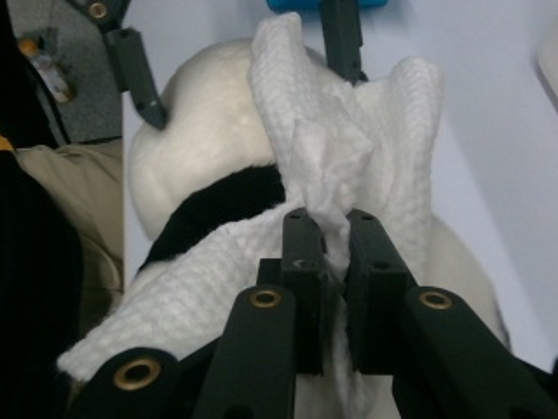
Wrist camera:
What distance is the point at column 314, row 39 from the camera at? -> It's 32.4 cm away.
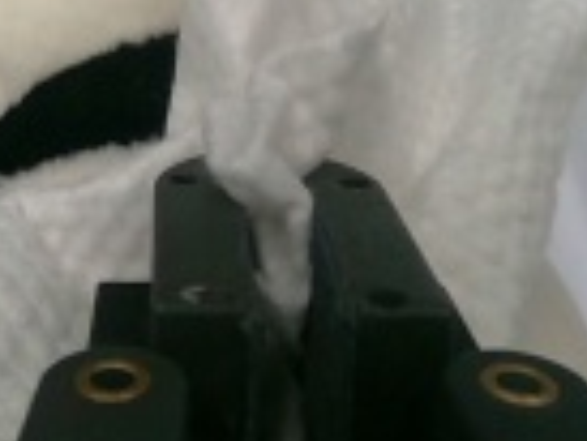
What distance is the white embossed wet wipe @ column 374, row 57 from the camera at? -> It's 12.7 cm away.
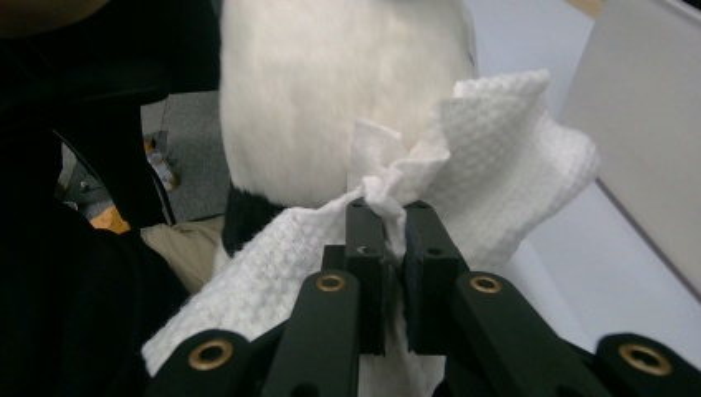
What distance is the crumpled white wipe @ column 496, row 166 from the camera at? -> It's 12.0 cm away.
